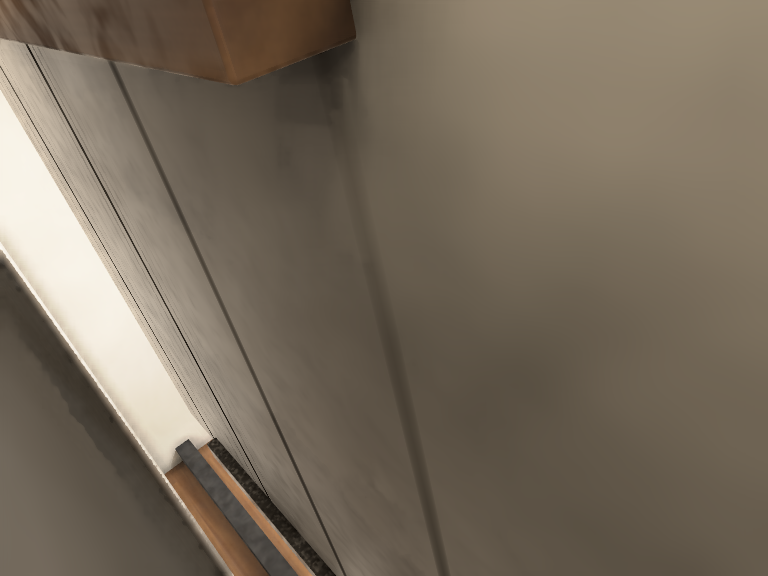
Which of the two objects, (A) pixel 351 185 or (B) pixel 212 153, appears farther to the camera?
(B) pixel 212 153

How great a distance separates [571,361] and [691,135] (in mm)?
74

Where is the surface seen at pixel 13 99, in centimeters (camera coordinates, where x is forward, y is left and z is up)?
(69.2, 47.4, 24.1)

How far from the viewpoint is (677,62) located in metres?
0.093

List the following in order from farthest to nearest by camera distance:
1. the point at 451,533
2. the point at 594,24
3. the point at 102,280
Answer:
the point at 102,280
the point at 451,533
the point at 594,24

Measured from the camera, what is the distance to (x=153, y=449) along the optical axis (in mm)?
2026

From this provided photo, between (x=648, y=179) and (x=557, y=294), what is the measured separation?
0.043 metres

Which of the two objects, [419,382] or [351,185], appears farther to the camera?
[419,382]

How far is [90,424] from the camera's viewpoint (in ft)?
0.596

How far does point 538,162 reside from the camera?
4.97 inches

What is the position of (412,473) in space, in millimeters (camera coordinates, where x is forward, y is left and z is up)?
(303, -16, -104)

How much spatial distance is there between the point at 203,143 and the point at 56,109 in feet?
1.114

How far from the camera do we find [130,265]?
0.685 metres

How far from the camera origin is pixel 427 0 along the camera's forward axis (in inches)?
4.95

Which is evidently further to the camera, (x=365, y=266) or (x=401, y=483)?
(x=401, y=483)

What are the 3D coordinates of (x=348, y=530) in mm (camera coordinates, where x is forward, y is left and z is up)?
(525, 34, -235)

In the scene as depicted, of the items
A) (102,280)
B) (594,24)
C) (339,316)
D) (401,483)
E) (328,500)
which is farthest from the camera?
(102,280)

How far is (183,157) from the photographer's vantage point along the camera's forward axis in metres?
0.314

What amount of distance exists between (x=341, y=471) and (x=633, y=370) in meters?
0.325

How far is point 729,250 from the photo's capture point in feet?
0.339

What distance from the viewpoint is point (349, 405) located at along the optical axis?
32.3 cm

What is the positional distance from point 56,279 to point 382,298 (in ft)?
5.514

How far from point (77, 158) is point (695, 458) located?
618mm
